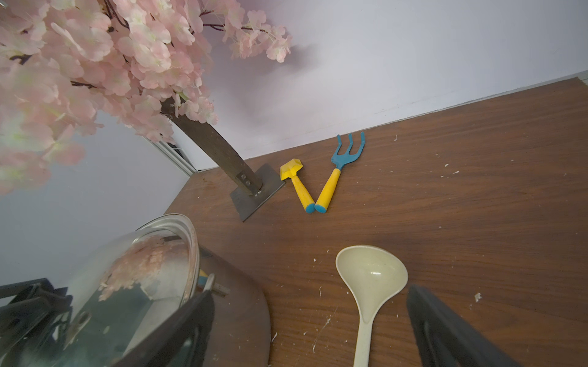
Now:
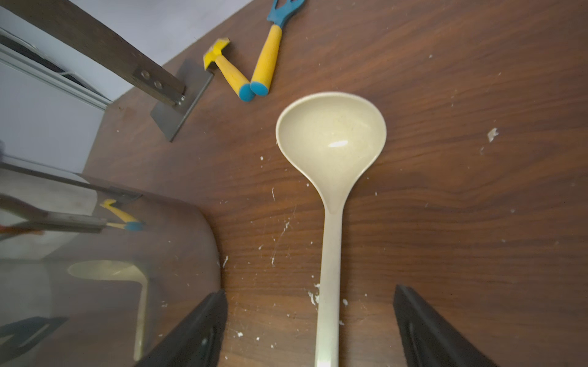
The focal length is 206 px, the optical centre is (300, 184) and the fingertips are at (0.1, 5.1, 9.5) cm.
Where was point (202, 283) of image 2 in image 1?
[251, 350]
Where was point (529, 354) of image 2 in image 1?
out of view
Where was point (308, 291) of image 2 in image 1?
out of view
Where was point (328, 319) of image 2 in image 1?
out of view
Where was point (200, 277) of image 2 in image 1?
[250, 344]
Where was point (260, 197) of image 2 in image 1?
[310, 291]
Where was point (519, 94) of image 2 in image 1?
[495, 274]
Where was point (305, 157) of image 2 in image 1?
[352, 277]
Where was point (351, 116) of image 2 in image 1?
[385, 257]
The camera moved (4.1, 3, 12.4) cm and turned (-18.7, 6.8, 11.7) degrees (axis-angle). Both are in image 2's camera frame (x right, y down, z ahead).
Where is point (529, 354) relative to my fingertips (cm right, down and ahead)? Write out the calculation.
In image 1: out of view, so can't triangulate
Depth ~ 11.3 cm
Right of the camera ~ 12.6 cm
Down from the camera ~ 8.8 cm
From the fingertips = (right, down, depth) - fingertips = (12.6, 8.8, 11.3) - (0.1, 5.1, 9.5) = (12.5, 3.7, 1.8) cm
Would the fingertips close on that exact spot? no
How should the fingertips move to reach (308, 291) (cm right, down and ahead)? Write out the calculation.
In image 1: out of view, so can't triangulate
Depth ~ 18.3 cm
Right of the camera ~ 0.7 cm
Down from the camera ~ 8.9 cm
From the fingertips = (right, down, depth) - fingertips = (0.7, 8.9, 18.3) - (0.1, 5.1, 9.5) = (0.6, 3.8, 8.8) cm
Would the fingertips close on that exact spot? no
